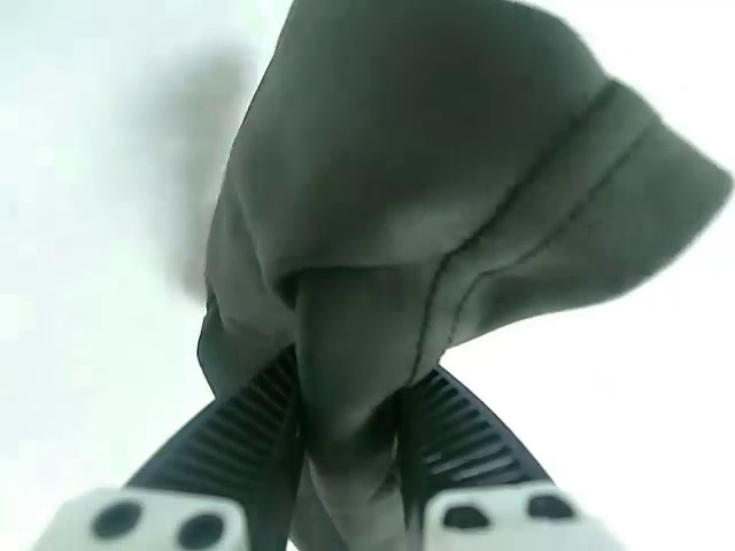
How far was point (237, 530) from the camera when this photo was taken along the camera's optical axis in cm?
7.0

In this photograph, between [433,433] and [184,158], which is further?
[184,158]

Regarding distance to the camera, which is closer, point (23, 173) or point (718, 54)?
point (23, 173)

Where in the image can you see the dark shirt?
(436,195)

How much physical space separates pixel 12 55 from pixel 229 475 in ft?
0.750

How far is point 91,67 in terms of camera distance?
9.00 inches

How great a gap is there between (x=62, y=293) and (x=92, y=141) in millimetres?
71

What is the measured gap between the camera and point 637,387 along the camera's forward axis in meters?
0.331

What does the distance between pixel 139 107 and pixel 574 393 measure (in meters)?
0.286

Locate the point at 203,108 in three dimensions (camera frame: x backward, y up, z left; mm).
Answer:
(-242, 78, 82)

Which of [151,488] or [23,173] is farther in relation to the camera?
[23,173]

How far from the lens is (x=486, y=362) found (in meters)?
0.301

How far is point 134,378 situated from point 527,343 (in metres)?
0.213

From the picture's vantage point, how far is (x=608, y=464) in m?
0.333

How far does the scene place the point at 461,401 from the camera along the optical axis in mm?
103

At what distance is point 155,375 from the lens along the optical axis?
0.256 meters

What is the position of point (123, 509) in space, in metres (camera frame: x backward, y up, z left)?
(-0.074, -0.033, 0.036)

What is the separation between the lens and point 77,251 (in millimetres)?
239
